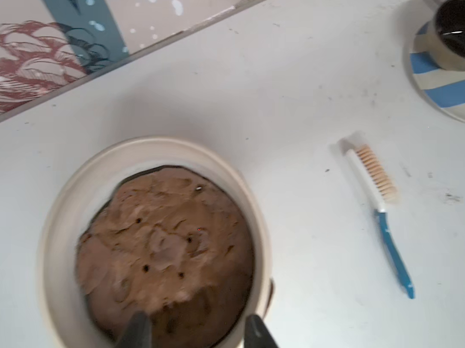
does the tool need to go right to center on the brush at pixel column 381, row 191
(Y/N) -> Y
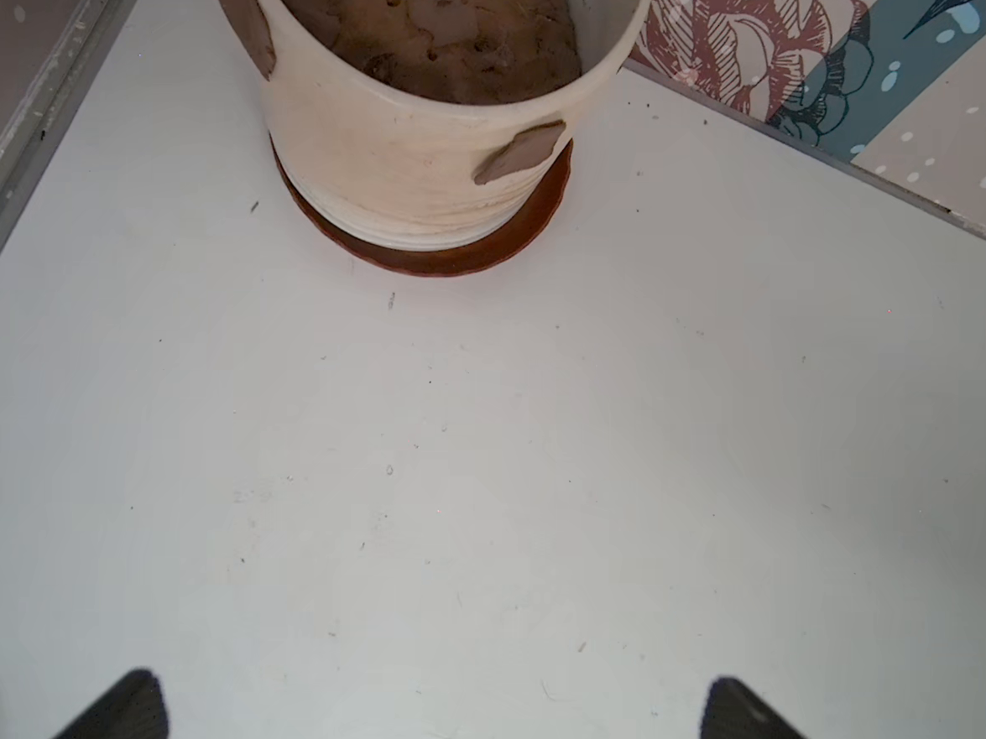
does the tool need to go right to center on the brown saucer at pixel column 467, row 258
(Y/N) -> Y
